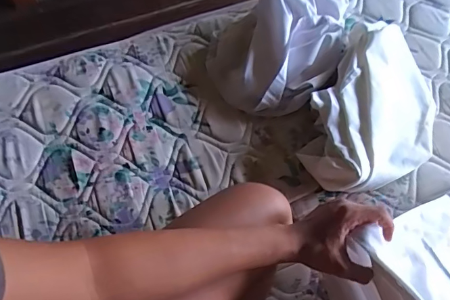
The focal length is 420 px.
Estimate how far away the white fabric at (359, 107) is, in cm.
77.2
